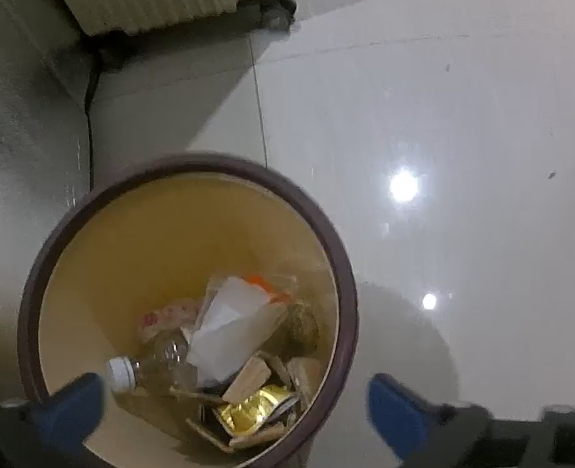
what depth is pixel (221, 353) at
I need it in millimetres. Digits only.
393
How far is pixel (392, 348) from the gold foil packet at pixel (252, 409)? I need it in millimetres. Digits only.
240
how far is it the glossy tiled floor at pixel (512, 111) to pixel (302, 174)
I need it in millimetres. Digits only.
348
